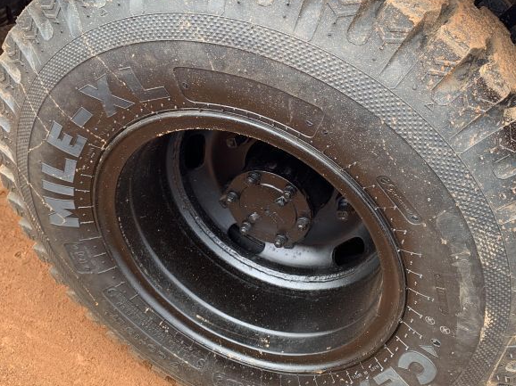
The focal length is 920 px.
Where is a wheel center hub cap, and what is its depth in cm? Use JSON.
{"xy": [268, 208], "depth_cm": 124.3}
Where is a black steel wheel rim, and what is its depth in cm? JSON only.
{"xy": [252, 263], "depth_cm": 131.9}
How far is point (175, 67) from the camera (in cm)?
102.2
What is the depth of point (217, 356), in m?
1.253
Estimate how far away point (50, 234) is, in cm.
121.2
